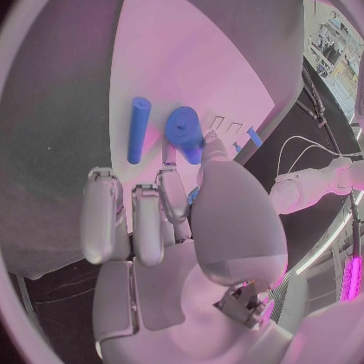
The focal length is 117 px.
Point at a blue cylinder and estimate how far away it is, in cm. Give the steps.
Location: (138, 129)
Edge pixels: (135, 164), (142, 98)
Span in the image = √((142 − 135)² + (164 − 98)²) = 66 px
Actual span ≈ 4.8 cm
Distance = focal length × actual span / span in the image = 117 × 4.8 / 66 = 8.5 cm
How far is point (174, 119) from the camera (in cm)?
10.2
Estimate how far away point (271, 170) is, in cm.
65.2
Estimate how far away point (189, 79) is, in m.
0.089
